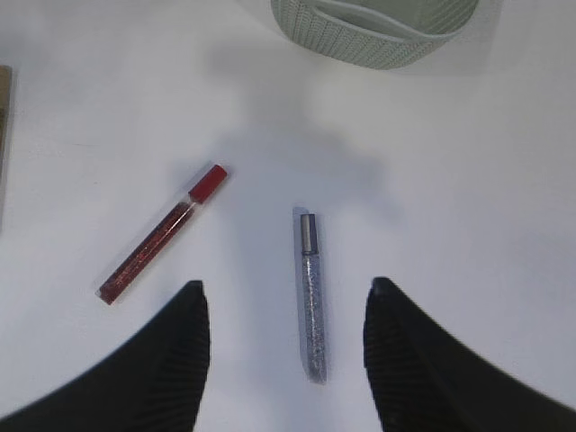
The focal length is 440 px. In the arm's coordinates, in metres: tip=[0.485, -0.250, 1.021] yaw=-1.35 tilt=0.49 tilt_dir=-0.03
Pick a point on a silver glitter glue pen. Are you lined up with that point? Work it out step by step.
Silver glitter glue pen: pixel (310, 256)
Spot straight below the gripper: (241, 245)
Offset right in the image ≈ 0.054 m
Offset up in the image ≈ -0.008 m
Image right, in the arm's axes = (cos(yaw), sin(yaw)) = (cos(-1.35), sin(-1.35)) = (0.219, -0.976)
Image up, in the arm's axes = (-sin(yaw), cos(yaw)) = (0.976, 0.219)
Move = offset right × image right + offset up × image up = 0.054 × (0.219, -0.976) + (-0.008) × (0.976, 0.219) = (0.004, -0.054) m
New position = tip + move = (0.485, -0.250) + (0.004, -0.054) = (0.489, -0.304) m
Distance to move = √(0.004² + (-0.054)²) = 0.054 m
Lined up (within 0.02 m)? 0.054 ≥ 0.02, so no
